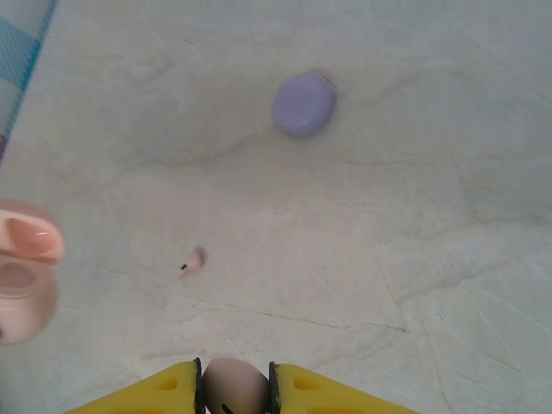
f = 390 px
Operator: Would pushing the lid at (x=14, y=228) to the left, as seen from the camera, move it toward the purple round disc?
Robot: no
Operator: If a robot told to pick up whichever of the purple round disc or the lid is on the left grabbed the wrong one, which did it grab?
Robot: the purple round disc
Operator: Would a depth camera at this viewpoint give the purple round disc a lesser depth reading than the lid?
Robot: no
